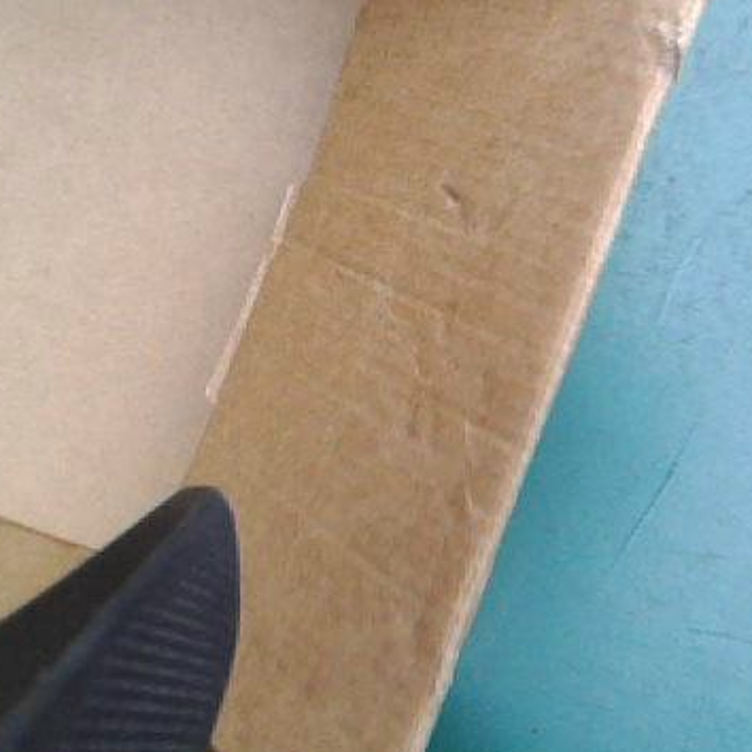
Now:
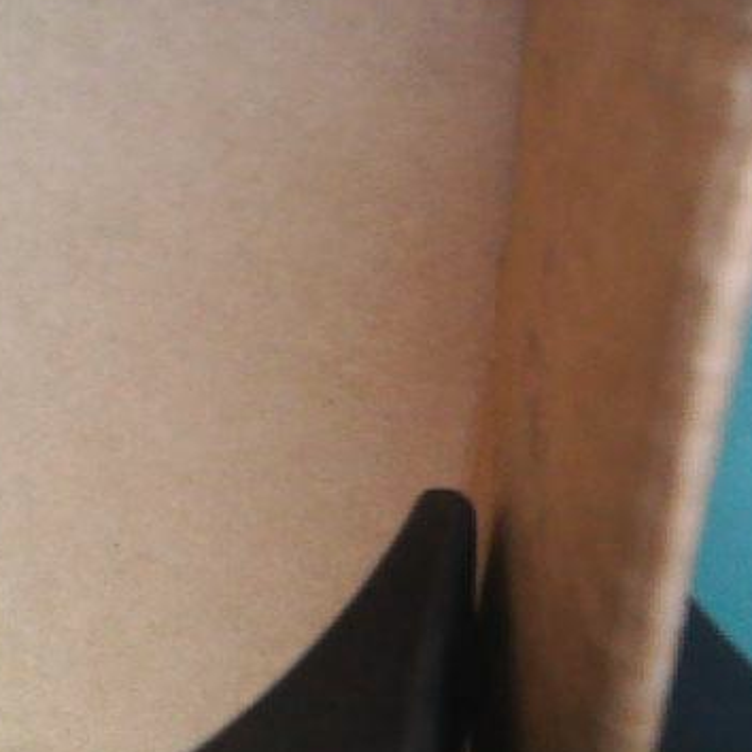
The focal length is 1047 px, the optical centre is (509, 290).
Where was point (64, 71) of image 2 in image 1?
[300, 126]
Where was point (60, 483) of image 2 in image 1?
[223, 356]
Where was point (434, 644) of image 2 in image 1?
on the gripper
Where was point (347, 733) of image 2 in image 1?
on the gripper
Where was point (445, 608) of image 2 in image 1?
on the gripper
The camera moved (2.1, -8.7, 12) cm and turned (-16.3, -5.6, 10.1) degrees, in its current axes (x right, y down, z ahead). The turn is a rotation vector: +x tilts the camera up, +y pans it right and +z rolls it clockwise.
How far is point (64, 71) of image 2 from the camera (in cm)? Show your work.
In image 1: (300, 126)
Lens distortion: small
Without the rotation = (300, 126) rotated by (16.3, 5.6, -10.1) degrees = (337, -161)
Disparity in x = 337 - 64 = 273 px
Pixels from centre = 337 - 509 = -172 px
Depth = (focal length · move right - pixels from centre · move ahead) / disparity = (1047 · 2.1 - (-172) · 12) / 273 = (2198.7 - (-2064)) / 273 = 4262.7 / 273 = 15.6 cm
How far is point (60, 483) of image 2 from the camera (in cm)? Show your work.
In image 1: (223, 356)
Lens distortion: small
Without the rotation = (223, 356) rotated by (16.3, 5.6, -10.1) degrees = (316, 98)
Disparity in y = 98 - 483 = -385 px
Pixels from centre = 98 - 290 = -192 px
Depth = (focal length · move down - pixels from centre · move ahead) / disparity = (1047 · (-8.7) - (-192) · 12) / (-385) = (-9108.9 - (-2304)) / (-385) = -6804.9 / (-385) = 17.7 cm
